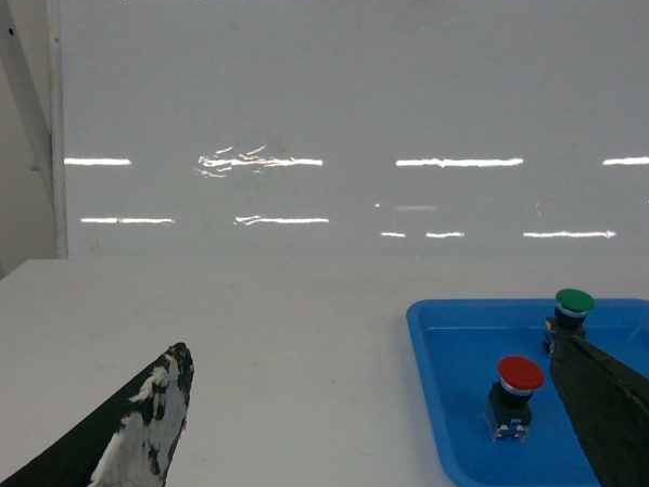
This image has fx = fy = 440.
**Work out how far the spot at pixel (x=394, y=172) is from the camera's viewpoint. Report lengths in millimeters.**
around 701 millimeters

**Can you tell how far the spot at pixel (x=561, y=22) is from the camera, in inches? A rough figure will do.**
around 26 inches

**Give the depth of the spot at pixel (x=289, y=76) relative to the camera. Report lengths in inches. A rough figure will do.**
around 27 inches

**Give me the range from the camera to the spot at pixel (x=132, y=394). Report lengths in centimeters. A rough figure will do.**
around 8 centimeters

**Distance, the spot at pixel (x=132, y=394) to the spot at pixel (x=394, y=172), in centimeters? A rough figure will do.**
around 65 centimeters

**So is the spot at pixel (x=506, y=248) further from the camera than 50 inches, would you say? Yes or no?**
no

